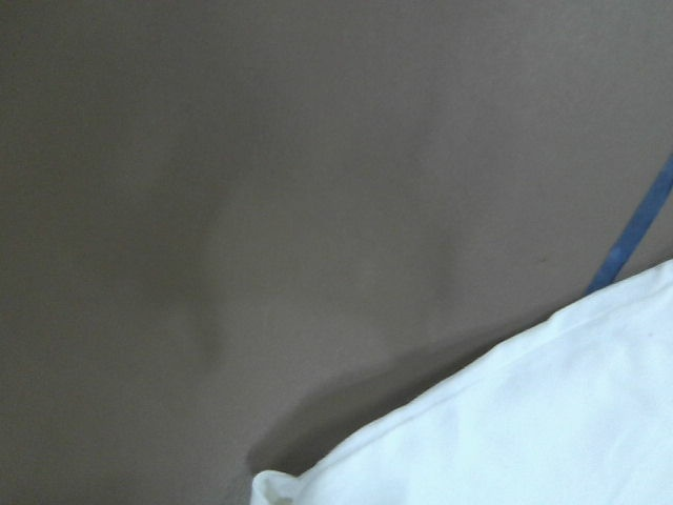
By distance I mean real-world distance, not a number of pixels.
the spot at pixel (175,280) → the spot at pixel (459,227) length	11 cm.
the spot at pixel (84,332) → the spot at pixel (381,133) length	13 cm.
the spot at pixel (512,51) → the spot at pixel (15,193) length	18 cm.
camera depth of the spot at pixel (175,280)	17 cm.
